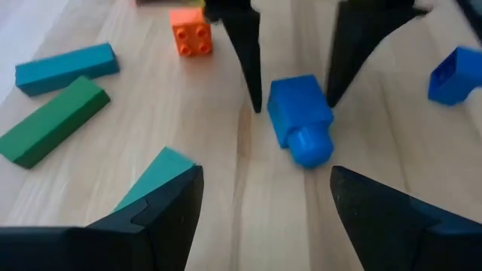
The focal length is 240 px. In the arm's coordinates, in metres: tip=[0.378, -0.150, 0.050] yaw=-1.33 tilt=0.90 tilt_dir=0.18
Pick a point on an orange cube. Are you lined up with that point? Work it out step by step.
Orange cube: at (191, 28)
Going straight down, the gripper lands at: (253, 211)
Offset right in the image ≈ -0.050 m
Offset up in the image ≈ 0.138 m
Image right, in the arm's axes = (cos(yaw), sin(yaw)) = (cos(-1.33), sin(-1.33)) = (0.238, -0.971)
Image up, in the arm's axes = (-sin(yaw), cos(yaw)) = (0.971, 0.238)
Move = offset right × image right + offset up × image up = -0.050 × (0.238, -0.971) + 0.138 × (0.971, 0.238) = (0.122, 0.081) m
New position = tip + move = (0.378, -0.150) + (0.122, 0.081) = (0.500, -0.069) m
Distance to move = √(0.122² + 0.081²) = 0.146 m
Lined up (within 0.02 m)? 0.146 ≥ 0.02, so no
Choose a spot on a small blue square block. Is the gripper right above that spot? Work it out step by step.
Small blue square block: at (298, 109)
Going straight down, the gripper lands at: (253, 211)
Offset right in the image ≈ 0.029 m
Offset up in the image ≈ 0.058 m
Image right, in the arm's axes = (cos(yaw), sin(yaw)) = (cos(-1.33), sin(-1.33)) = (0.238, -0.971)
Image up, in the arm's axes = (-sin(yaw), cos(yaw)) = (0.971, 0.238)
Move = offset right × image right + offset up × image up = 0.029 × (0.238, -0.971) + 0.058 × (0.971, 0.238) = (0.063, -0.014) m
New position = tip + move = (0.378, -0.150) + (0.063, -0.014) = (0.441, -0.164) m
Distance to move = √(0.063² + (-0.014)²) = 0.065 m
Lined up (within 0.02 m)? 0.065 ≥ 0.02, so no
